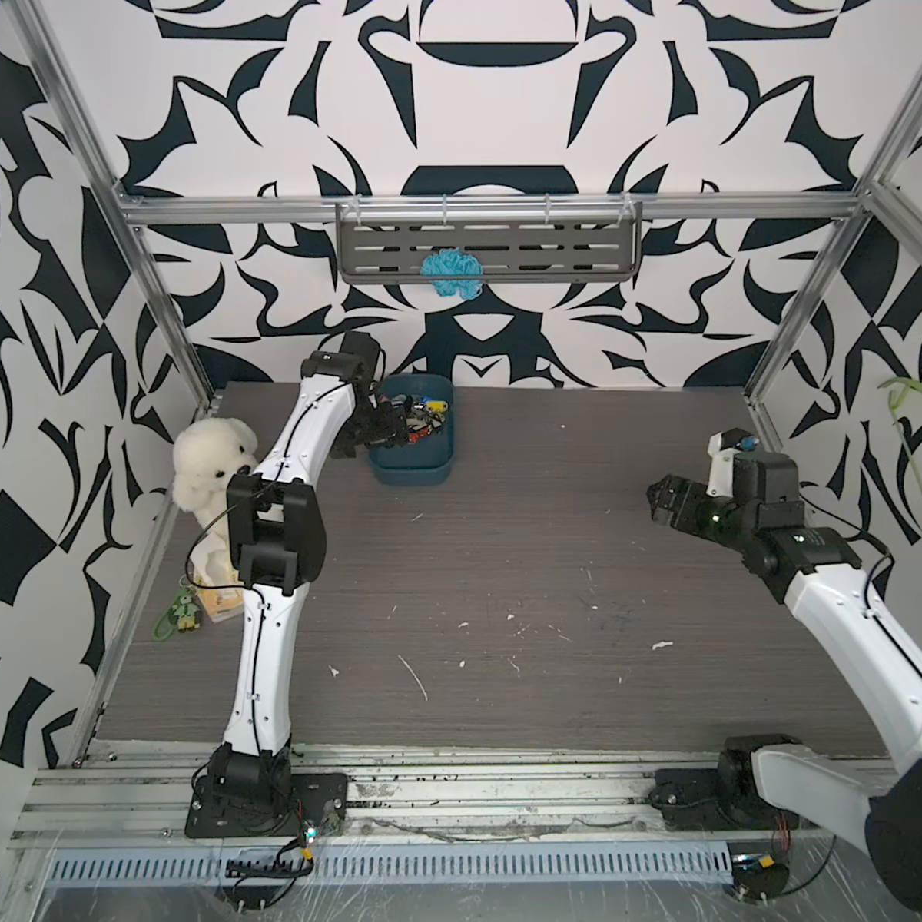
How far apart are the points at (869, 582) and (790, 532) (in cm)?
7.8
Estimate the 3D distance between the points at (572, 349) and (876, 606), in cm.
77.9
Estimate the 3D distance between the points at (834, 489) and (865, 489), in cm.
8.6
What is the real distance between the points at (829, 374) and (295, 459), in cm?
94.8
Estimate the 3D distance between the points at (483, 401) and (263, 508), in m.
0.665
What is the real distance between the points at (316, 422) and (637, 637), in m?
0.588
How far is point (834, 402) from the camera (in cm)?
103.5
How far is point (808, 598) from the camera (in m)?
0.541
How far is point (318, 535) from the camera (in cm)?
66.5
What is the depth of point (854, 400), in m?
0.982
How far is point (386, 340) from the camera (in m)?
1.163
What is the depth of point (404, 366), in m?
1.219
